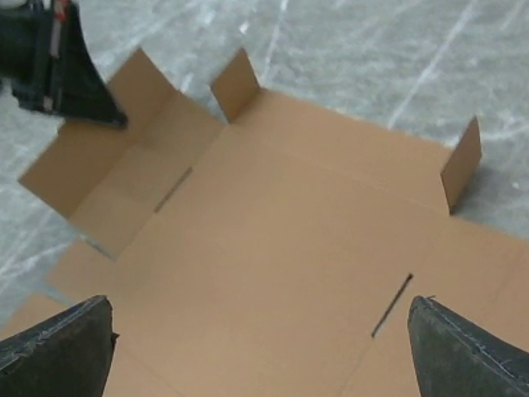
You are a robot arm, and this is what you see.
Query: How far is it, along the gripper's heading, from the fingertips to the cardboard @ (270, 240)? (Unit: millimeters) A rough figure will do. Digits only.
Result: 224
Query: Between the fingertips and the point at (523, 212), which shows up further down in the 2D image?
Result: the fingertips
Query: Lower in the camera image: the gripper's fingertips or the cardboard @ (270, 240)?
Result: the gripper's fingertips
